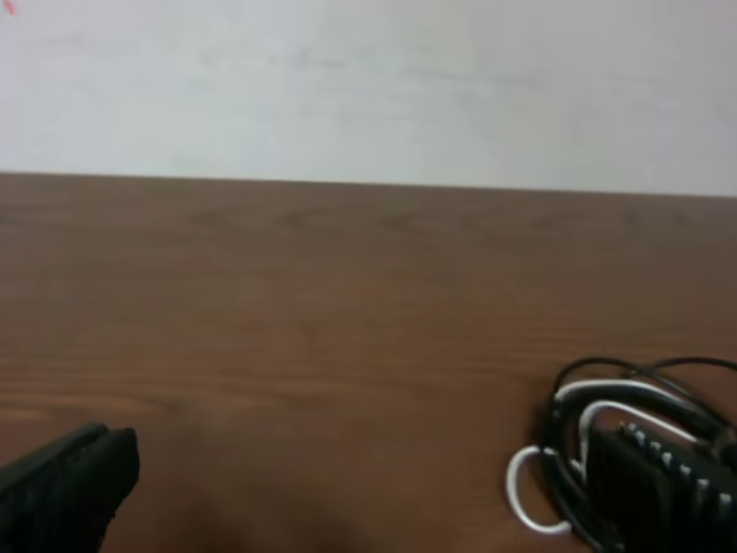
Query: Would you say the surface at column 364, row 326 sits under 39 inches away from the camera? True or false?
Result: True.
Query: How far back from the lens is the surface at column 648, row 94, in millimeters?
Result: 648 millimeters.
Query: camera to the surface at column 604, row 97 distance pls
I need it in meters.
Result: 0.638 meters.
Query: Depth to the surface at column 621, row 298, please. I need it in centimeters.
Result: 48.2 centimeters.
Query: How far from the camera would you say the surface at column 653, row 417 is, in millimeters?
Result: 349 millimeters.
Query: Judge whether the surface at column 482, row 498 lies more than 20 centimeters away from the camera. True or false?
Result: True.
